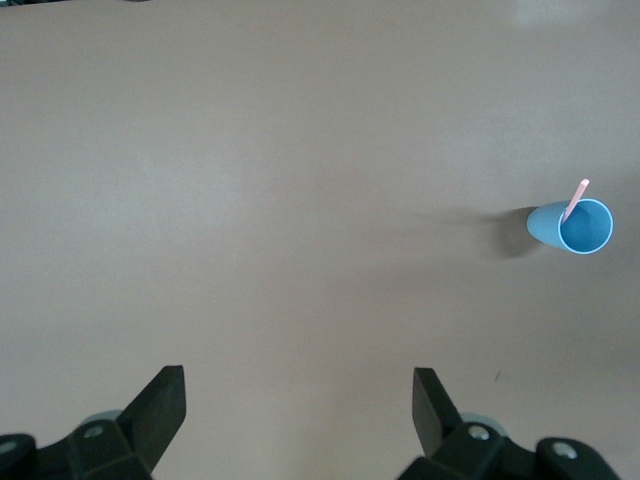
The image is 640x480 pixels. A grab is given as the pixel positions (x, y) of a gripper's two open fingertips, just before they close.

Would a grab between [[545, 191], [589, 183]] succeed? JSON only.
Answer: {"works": false, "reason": "off_balance"}

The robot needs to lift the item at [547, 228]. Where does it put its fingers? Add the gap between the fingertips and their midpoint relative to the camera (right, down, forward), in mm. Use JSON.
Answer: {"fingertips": [[567, 176], [579, 230]], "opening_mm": 74, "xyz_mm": [332, -54, 509]}

